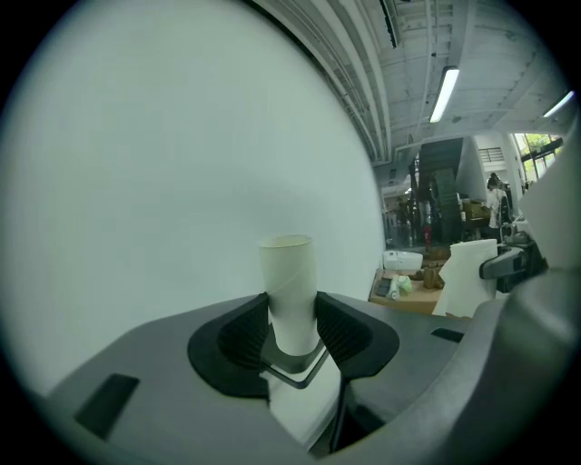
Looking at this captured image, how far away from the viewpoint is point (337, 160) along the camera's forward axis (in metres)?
0.597

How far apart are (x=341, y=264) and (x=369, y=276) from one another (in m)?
0.676

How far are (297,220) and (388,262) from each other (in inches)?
61.72

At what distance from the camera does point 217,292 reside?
162 mm

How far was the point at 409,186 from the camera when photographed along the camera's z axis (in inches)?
151.14

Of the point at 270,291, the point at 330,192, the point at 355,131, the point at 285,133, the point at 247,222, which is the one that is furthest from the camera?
the point at 355,131

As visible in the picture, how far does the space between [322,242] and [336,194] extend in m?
0.236

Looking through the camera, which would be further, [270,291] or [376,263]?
[376,263]

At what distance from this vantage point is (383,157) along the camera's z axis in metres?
3.133

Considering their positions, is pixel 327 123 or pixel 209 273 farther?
pixel 327 123

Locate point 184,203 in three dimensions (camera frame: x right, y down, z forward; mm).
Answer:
(-129, -33, 140)

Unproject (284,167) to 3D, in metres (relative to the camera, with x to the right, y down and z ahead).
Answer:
(-0.015, -0.141, 0.287)

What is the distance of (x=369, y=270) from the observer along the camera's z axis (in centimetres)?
102.6

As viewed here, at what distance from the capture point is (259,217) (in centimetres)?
22.7

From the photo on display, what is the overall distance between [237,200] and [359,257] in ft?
2.459

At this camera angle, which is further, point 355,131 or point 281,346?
point 355,131

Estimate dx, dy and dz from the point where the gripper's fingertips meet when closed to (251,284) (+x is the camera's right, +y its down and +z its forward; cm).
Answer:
(-7.1, 3.2, 9.6)

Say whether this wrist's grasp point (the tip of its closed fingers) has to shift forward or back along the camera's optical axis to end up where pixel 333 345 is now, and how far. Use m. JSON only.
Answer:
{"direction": "back", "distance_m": 0.037}

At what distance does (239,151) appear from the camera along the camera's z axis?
0.660ft

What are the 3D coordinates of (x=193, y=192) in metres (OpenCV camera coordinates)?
(-0.123, -0.049, 0.148)

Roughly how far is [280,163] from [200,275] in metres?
0.257

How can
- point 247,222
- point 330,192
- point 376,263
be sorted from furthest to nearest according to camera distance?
point 376,263 > point 330,192 > point 247,222

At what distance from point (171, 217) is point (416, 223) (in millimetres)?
5803

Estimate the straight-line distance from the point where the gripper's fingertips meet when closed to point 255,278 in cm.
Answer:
12.4

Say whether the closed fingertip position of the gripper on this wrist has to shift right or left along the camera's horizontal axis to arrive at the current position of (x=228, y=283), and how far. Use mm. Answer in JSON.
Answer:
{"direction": "left", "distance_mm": 97}

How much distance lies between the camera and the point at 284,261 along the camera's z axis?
89mm

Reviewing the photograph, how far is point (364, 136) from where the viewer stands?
2207 mm
